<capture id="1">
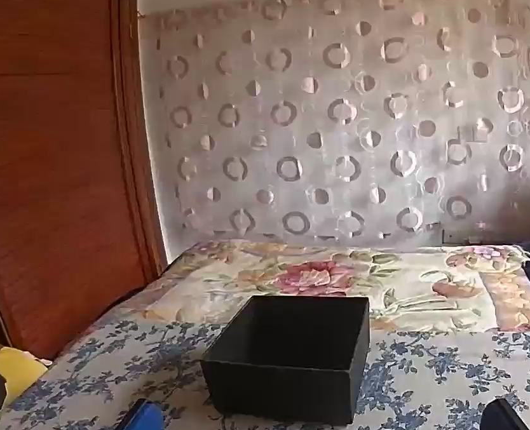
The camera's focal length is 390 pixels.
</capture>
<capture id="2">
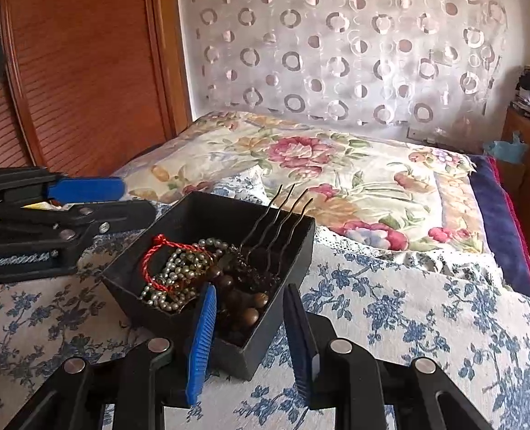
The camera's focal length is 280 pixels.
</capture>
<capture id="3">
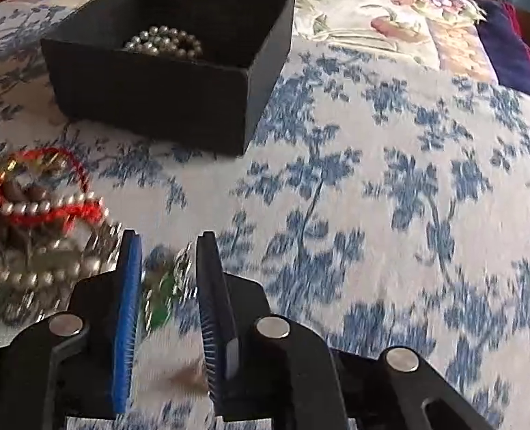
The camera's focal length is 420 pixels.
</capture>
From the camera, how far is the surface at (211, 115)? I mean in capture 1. 2.27 m
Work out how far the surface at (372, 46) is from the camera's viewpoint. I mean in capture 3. 0.90 m
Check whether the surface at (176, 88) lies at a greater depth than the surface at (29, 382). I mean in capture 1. yes
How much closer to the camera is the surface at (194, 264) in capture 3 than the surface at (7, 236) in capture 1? 0.69 m
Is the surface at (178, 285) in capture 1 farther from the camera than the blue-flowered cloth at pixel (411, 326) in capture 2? yes
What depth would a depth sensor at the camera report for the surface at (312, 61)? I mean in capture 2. 1.71 m
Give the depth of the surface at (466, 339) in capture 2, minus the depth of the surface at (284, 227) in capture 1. -2.13 m
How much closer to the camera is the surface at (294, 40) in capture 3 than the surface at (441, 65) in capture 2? 1.06 m
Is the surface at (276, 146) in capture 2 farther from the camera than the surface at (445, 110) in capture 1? no
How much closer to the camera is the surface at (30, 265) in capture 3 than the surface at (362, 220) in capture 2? 0.58 m
